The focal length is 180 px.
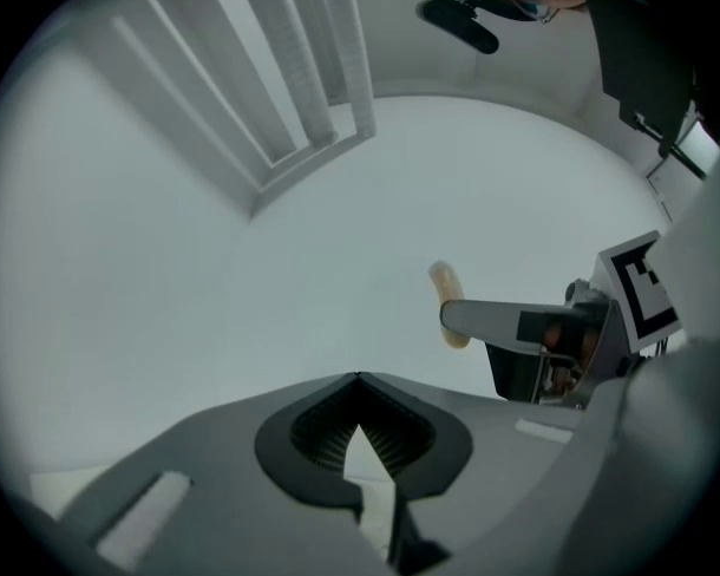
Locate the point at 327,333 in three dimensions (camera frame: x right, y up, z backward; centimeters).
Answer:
(-8.8, -12.3, -46.9)

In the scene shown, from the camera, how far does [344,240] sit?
541 mm

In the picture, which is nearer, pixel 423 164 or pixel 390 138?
pixel 423 164

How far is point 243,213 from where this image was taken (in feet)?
2.080

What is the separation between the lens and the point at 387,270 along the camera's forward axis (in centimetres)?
48.8

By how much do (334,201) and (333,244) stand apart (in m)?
0.185

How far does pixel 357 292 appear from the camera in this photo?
48.7 cm

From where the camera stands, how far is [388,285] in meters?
0.476

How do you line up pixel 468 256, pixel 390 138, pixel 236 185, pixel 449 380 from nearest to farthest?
pixel 449 380 < pixel 468 256 < pixel 236 185 < pixel 390 138

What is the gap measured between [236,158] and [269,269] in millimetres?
503

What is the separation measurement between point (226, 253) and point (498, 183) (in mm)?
1036

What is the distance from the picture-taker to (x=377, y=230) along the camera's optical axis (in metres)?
0.530

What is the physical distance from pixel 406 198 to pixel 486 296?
0.391 meters

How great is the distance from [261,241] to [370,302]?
47.3 cm

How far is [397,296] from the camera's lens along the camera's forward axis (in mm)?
463

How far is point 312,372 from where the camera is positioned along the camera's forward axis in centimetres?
44.5

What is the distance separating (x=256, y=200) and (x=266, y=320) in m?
0.558

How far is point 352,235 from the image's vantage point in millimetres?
541

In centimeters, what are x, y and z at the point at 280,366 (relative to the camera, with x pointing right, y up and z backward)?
(-23.0, -22.6, -46.5)

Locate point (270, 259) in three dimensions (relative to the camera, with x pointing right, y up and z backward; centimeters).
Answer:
(-30.8, 10.1, -57.7)

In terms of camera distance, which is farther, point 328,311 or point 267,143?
point 267,143

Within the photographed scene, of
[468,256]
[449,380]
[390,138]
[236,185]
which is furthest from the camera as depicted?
[390,138]

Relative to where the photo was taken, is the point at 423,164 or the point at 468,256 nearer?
the point at 468,256
